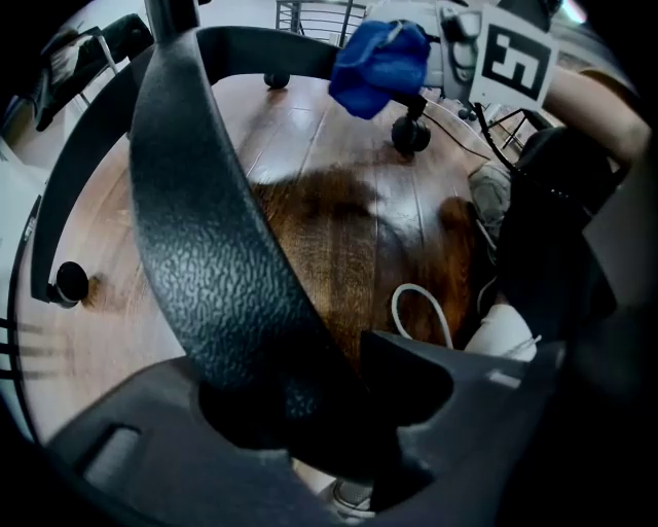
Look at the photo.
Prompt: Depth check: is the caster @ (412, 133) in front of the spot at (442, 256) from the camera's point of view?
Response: no

